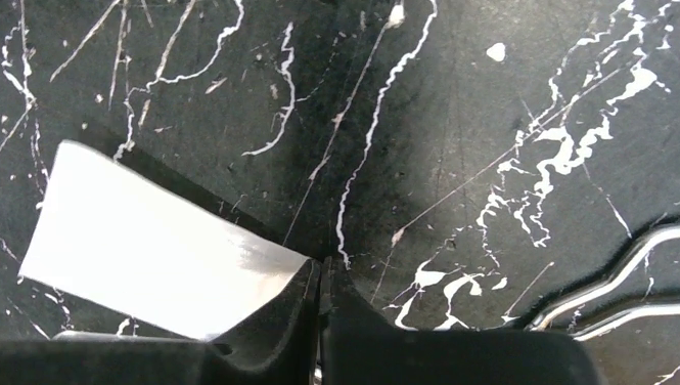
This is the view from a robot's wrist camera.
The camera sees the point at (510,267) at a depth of 14.3 centimeters.
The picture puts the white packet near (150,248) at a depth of 15.0 centimeters.
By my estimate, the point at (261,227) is 14.5 centimeters from the camera.
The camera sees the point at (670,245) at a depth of 13.3 centimeters.
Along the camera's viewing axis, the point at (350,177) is 13.3 centimeters out.
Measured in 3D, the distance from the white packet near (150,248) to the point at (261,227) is 4.0 centimeters.
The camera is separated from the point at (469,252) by 14.2 centimeters.
